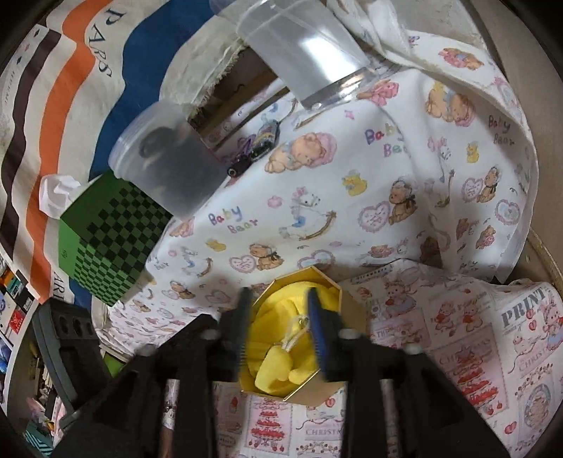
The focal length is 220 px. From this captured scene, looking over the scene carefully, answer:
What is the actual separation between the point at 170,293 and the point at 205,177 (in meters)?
0.170

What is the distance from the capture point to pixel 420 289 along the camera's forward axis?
15.1cm

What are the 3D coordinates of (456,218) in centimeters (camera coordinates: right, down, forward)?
(15.5, -1.1, 14.4)

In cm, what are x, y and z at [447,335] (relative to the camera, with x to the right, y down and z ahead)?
(12.4, 7.7, 11.0)

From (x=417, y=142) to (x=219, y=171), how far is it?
0.551 feet

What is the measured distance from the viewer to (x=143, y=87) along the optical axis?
0.170 m

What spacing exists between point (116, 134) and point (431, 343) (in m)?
0.411

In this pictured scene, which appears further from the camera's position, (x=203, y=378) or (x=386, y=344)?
(x=386, y=344)

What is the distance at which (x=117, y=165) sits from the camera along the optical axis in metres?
0.149

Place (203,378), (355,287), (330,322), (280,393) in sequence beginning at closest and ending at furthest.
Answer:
(203,378) → (330,322) → (280,393) → (355,287)

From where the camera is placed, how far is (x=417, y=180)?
0.424 feet

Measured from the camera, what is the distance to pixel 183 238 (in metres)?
0.188

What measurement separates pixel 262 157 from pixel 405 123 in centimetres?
9.9

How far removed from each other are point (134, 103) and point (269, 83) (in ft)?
0.572

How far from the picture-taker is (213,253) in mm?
201

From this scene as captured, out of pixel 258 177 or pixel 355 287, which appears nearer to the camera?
pixel 258 177

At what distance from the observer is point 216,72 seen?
157 mm

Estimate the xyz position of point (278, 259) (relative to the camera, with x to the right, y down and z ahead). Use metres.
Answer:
(-0.003, 0.028, 0.201)

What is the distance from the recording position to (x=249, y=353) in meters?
0.182

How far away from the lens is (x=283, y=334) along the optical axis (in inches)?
7.41

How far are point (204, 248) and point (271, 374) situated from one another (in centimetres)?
12.8

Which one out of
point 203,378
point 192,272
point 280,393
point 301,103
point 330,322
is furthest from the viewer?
point 192,272

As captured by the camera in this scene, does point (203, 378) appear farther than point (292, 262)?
No
